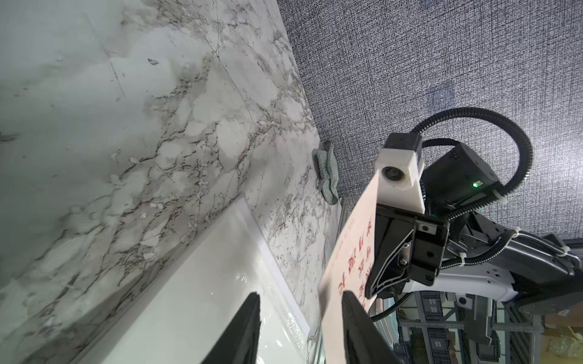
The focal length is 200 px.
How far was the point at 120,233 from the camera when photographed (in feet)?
0.43

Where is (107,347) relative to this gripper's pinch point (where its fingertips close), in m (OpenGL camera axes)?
(-0.103, -0.031, -0.013)

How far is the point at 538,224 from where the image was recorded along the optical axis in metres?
0.60

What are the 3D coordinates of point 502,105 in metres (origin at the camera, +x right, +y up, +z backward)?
(0.512, 0.189, -0.511)

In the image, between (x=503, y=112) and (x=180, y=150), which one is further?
(x=503, y=112)

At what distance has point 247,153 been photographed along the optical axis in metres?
0.27

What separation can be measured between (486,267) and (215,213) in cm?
48.1

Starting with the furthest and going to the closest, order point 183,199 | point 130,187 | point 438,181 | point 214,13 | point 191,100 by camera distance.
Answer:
point 214,13 → point 438,181 → point 191,100 → point 183,199 → point 130,187

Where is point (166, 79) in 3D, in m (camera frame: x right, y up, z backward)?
(-0.118, 0.089, -0.182)

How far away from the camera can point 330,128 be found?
655mm

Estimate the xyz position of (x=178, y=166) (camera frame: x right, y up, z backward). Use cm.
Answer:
(-10.4, 1.6, -17.6)

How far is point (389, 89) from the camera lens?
22.41 inches

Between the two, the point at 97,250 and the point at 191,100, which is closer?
the point at 97,250

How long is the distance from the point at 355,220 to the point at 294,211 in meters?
0.26

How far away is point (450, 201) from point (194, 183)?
0.896 feet

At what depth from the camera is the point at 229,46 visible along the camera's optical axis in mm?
278

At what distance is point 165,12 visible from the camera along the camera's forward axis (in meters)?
0.19

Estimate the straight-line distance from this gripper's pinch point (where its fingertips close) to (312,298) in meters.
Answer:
0.31

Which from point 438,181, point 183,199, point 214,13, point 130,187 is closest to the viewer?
point 130,187

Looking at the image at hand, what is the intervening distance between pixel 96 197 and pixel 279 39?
0.47 m

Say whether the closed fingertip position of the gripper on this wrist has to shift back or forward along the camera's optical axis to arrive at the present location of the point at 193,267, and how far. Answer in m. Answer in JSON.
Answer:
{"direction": "forward", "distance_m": 0.067}

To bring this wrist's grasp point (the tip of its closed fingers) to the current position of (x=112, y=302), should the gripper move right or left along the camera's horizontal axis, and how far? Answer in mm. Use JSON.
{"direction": "left", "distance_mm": 111}

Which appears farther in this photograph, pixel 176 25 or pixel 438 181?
pixel 438 181

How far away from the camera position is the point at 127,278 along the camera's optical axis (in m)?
0.13

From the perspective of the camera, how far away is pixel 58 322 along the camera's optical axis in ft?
0.33

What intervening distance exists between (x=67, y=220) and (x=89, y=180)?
0.92 inches
